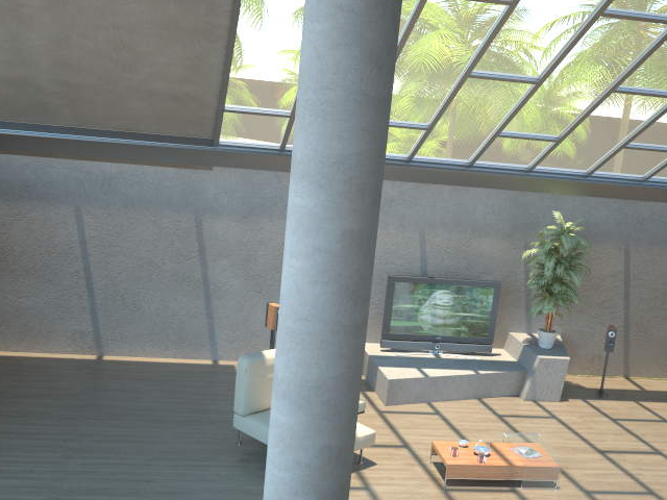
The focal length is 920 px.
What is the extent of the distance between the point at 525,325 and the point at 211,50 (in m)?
6.50

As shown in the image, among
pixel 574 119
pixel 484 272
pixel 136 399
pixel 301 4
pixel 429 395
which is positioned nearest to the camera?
pixel 301 4

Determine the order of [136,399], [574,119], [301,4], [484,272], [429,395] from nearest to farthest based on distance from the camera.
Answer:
1. [301,4]
2. [574,119]
3. [136,399]
4. [429,395]
5. [484,272]

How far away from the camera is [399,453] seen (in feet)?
32.5

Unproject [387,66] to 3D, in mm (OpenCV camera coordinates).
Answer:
(208, -710, 3628)

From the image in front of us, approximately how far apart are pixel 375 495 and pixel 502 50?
14.4 ft

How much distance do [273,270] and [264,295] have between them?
37 centimetres

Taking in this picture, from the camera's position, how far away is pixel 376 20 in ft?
11.6

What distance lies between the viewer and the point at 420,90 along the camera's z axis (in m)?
9.46

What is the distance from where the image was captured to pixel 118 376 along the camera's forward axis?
11506 mm

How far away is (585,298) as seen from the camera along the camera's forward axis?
13193 mm

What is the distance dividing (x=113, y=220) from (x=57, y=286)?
1135 millimetres

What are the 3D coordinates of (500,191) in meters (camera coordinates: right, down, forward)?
(2.29, -0.80, 12.68)

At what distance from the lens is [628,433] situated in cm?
1118

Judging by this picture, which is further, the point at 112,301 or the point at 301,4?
the point at 112,301

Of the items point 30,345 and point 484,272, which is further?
point 484,272

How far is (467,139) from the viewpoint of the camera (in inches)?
417

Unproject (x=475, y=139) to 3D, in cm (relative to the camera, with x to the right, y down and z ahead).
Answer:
(162, -126, 1058)

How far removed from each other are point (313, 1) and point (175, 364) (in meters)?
9.18

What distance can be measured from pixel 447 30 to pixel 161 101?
3224 mm

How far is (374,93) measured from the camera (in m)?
3.61

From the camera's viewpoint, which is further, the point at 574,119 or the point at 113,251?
the point at 113,251

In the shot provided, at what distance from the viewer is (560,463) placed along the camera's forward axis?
9264 mm
